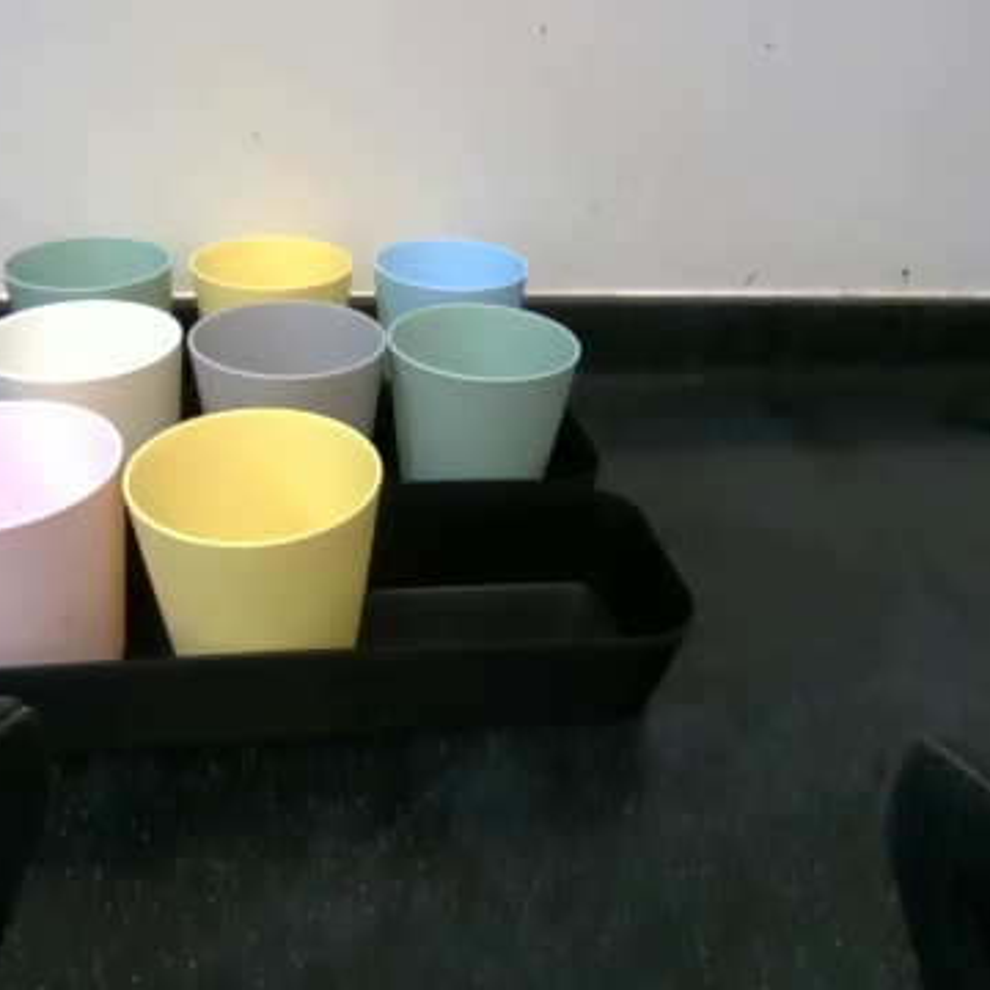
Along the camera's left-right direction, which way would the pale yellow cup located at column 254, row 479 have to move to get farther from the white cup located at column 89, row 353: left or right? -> Right
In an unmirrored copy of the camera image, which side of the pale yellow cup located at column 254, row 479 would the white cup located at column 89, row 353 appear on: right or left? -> Left
